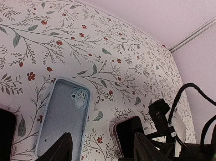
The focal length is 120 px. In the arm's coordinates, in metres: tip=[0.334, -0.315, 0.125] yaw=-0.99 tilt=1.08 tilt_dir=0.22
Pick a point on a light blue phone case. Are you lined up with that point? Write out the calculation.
Light blue phone case: pixel (62, 116)
Spot straight below the gripper: (64, 138)
Offset right in the picture ≈ -0.007 m
Offset up in the picture ≈ 0.037 m
Picture right, in the arm's axes = (cos(yaw), sin(yaw)) = (cos(-0.99), sin(-0.99)) = (0.549, -0.836)
Picture up, in the arm's axes = (-sin(yaw), cos(yaw)) = (0.836, 0.549)
Move = offset right * picture right + offset up * picture up = -0.007 * (0.549, -0.836) + 0.037 * (0.836, 0.549) = (0.027, 0.026) m
Target = tip + move = (0.334, -0.315) + (0.027, 0.026) = (0.361, -0.289) m
Distance to move = sqrt(0.027^2 + 0.026^2) = 0.037 m
Lined up (within 0.02 m)? 0.037 >= 0.02, so no
